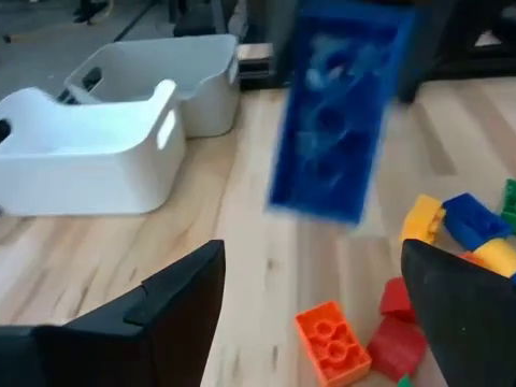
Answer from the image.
The smooth red block located at (398, 344) is located 14.6 centimetres from the end effector's fingertips.
The end effector points straight at the blue block located at (353, 33) after shifting 1.1 centimetres to the right and 6.6 centimetres up.
To center on the blue brick located at (474, 226), the arm must translate right.
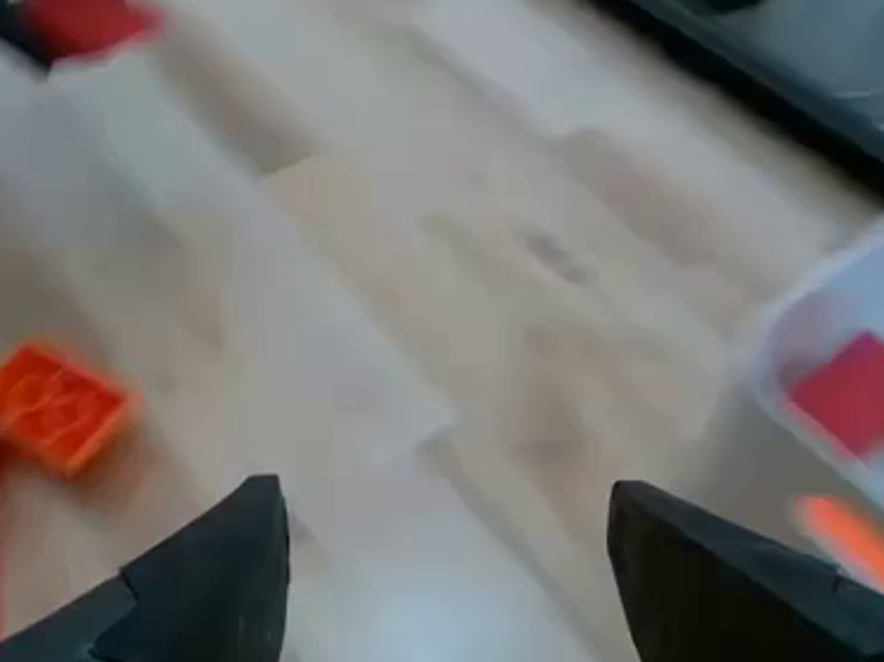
The orange block located at (46, 400) is located 19.6 centimetres from the end effector's fingertips.
To center on the small red block located at (863, 395), the arm must translate right.
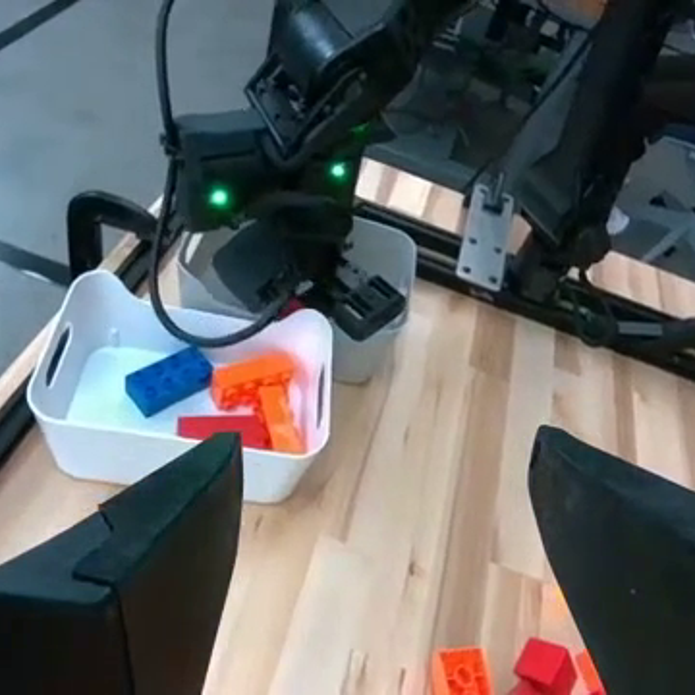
The orange block located at (240, 377) is located 39.6 centimetres from the end effector's fingertips.
To center on the white plastic tray located at (112, 444), the arm must translate left.
